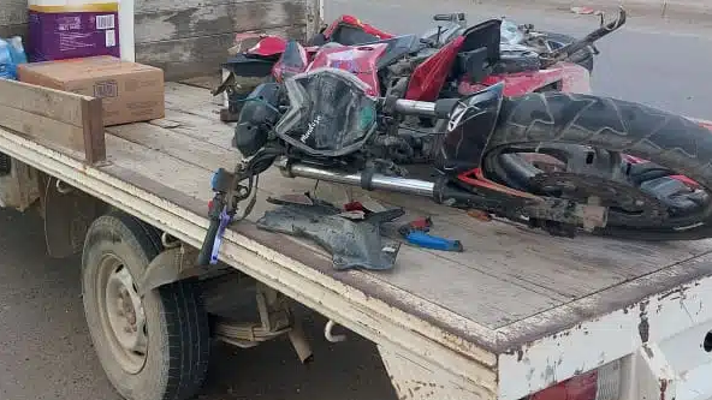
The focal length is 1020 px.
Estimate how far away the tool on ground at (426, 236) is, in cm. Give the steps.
Opposite edges: (400, 233), (462, 244)
Physical span ≈ 17.9 cm
Span in pixels = √((462 - 400)² + (244 - 233)²) = 63 px
Depth = focal length × physical span / span in pixels = 1020 × 17.9 / 63 = 289.8 cm
